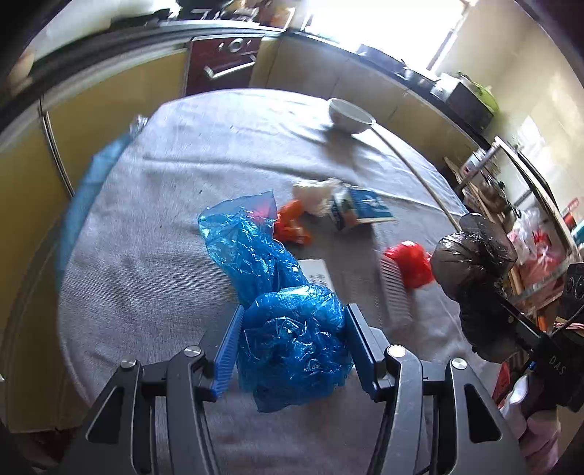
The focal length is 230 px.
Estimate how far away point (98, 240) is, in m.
0.171
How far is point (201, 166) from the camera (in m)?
0.270
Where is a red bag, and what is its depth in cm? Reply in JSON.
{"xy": [410, 263], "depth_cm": 23.6}
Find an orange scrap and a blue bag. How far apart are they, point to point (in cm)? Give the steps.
Orange scrap: at (292, 223), depth: about 23.8 cm
Blue bag: at (288, 329), depth: about 9.8 cm
Gap in the image plane: about 6.5 cm
Depth gap = 23.8 - 9.8 = 14.0 cm
Straight-line distance = sqrt(gap in the image plane^2 + depth gap^2) = sqrt(6.5^2 + 14.0^2) = 15.4 cm
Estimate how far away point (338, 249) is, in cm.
26.6
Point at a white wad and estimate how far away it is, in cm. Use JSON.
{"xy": [315, 195], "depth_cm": 25.6}
